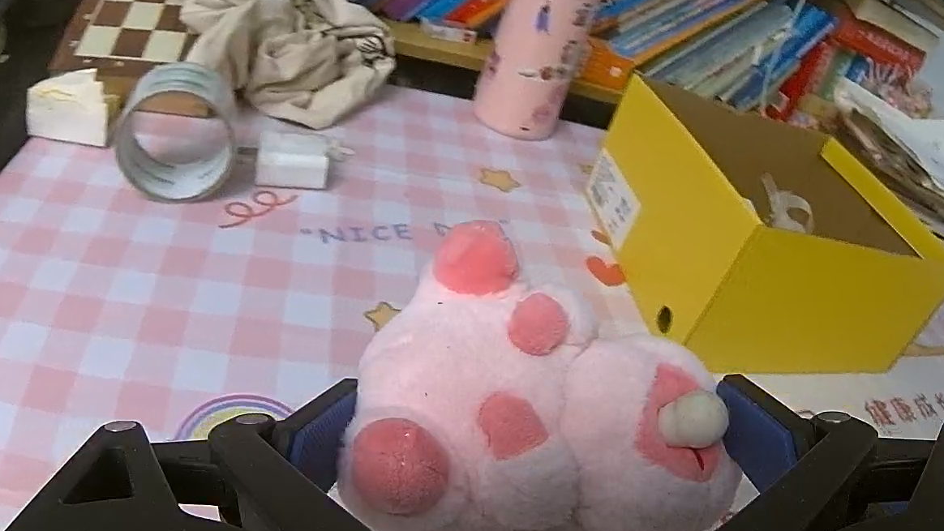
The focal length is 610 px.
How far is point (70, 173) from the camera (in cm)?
32.2
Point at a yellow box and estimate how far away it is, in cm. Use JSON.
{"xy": [753, 295], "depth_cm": 34.7}
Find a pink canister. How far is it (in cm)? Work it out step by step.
Location: (542, 39)
Opposite edges: (495, 37), (579, 67)
Size in the image = √((579 − 495)² + (67 − 37)²) = 89 px
Actual size ≈ 8.4 cm
Depth = focal length × actual size / size in the image = 610 × 8.4 / 89 = 57.6 cm
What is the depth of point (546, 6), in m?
0.509
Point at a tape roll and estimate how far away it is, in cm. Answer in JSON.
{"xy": [168, 181], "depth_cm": 35.1}
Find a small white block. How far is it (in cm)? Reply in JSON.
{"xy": [289, 160], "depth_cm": 38.7}
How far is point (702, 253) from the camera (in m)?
0.360
